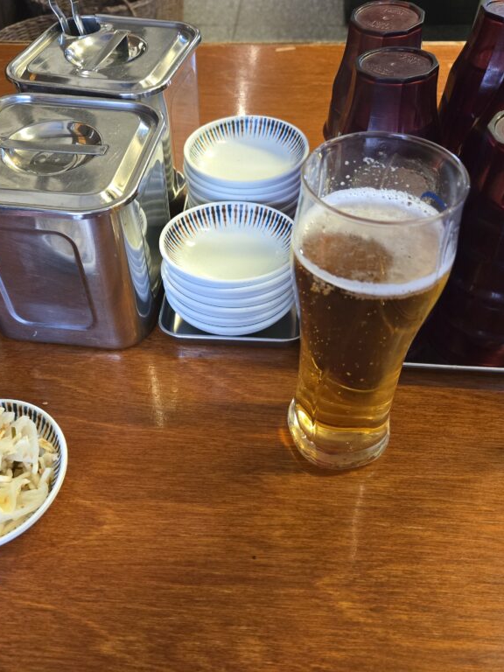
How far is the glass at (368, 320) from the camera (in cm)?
30.2
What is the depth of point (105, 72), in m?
0.445
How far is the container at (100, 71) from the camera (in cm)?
50.6
